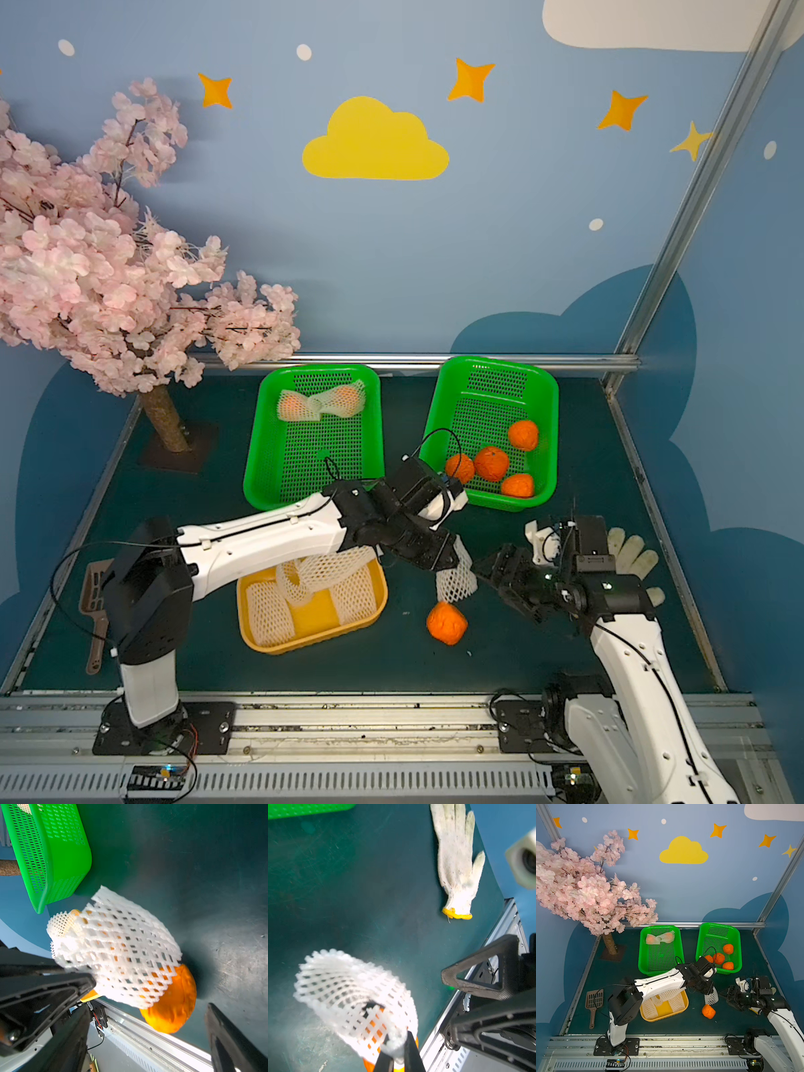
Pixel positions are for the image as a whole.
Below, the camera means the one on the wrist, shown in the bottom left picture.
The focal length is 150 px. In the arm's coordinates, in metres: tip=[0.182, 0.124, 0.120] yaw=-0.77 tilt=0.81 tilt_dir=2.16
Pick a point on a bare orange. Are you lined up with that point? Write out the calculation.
Bare orange: at (172, 1006)
Spot straight below the gripper: (218, 953)
Offset right in the image ≈ -0.016 m
Offset up in the image ≈ -0.041 m
Image right, in the arm's axes = (cos(yaw), sin(yaw)) = (cos(-0.77), sin(-0.77)) = (0.718, -0.696)
Image up, in the arm's axes = (-sin(yaw), cos(yaw)) = (0.696, 0.718)
Move = offset right · image right + offset up · image up = -0.016 · (0.718, -0.696) + (-0.041) · (0.696, 0.718) = (-0.040, -0.018) m
Target = tip + move = (0.182, 0.124) + (-0.040, -0.018) = (0.142, 0.106) m
Distance to move = √((-0.040)² + (-0.018)²) = 0.044 m
Lined up (within 0.02 m)? 0.044 ≥ 0.02, so no
